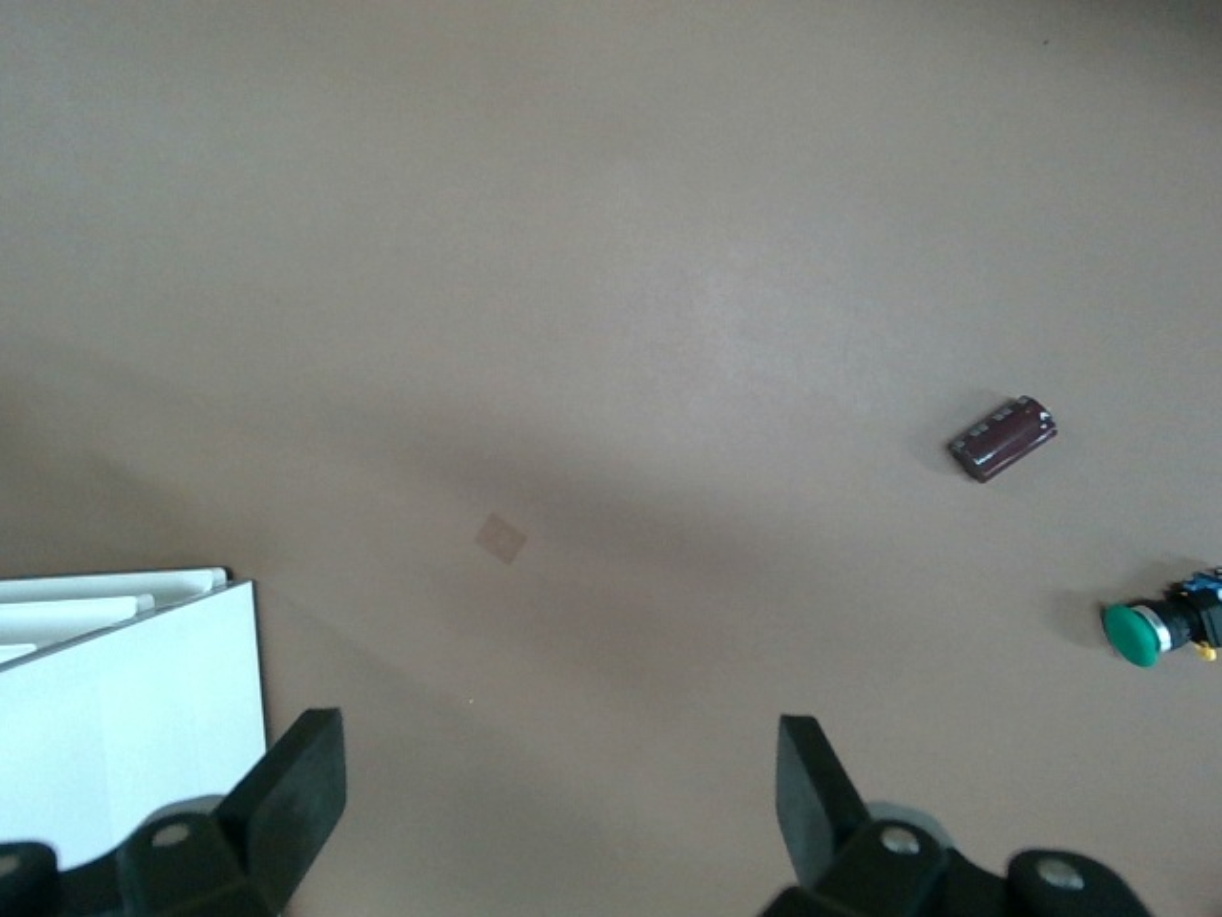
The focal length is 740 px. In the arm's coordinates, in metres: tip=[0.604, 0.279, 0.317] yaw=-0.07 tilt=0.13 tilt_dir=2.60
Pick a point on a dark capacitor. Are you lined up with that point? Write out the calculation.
Dark capacitor: at (1020, 425)
Spot straight below the gripper: (649, 523)
Error right in the image ≈ 0.219 m
Error up in the image ≈ 0.061 m
Image right, in the arm's axes = (cos(yaw), sin(yaw)) = (cos(-0.07), sin(-0.07)) = (0.998, -0.070)
Image up, in the arm's axes = (-sin(yaw), cos(yaw)) = (0.070, 0.998)
Move = error right * image right + error up * image up = 0.219 * (0.998, -0.070) + 0.061 * (0.070, 0.998) = (0.223, 0.046) m
Goal = tip + move = (0.604, 0.279) + (0.223, 0.046) = (0.827, 0.325) m
Length of the move = sqrt(0.223^2 + 0.046^2) = 0.228 m
Lined up (within 0.02 m)? 0.228 >= 0.02, so no
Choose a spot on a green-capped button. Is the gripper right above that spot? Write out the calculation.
Green-capped button: at (1135, 639)
Spot straight below the gripper: (649, 523)
Error right in the image ≈ 0.289 m
Error up in the image ≈ -0.066 m
Image right, in the arm's axes = (cos(yaw), sin(yaw)) = (cos(-0.07), sin(-0.07)) = (0.998, -0.070)
Image up, in the arm's axes = (-sin(yaw), cos(yaw)) = (0.070, 0.998)
Move = error right * image right + error up * image up = 0.289 * (0.998, -0.070) + (-0.066) * (0.070, 0.998) = (0.284, -0.086) m
Goal = tip + move = (0.604, 0.279) + (0.284, -0.086) = (0.888, 0.193) m
Length of the move = sqrt(0.284^2 + (-0.086)^2) = 0.297 m
Lined up (within 0.02 m)? 0.297 >= 0.02, so no
